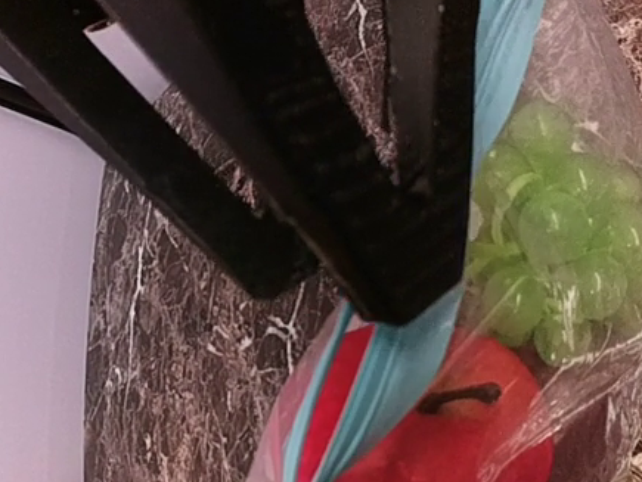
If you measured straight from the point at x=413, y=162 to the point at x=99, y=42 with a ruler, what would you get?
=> 714 millimetres.
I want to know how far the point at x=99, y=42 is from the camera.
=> 636 millimetres.
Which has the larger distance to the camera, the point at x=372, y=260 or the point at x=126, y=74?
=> The point at x=126, y=74.
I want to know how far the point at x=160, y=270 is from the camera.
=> 502 millimetres.
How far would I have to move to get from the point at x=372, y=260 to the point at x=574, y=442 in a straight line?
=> 187 millimetres.
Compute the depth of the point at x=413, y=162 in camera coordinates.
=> 62 millimetres.
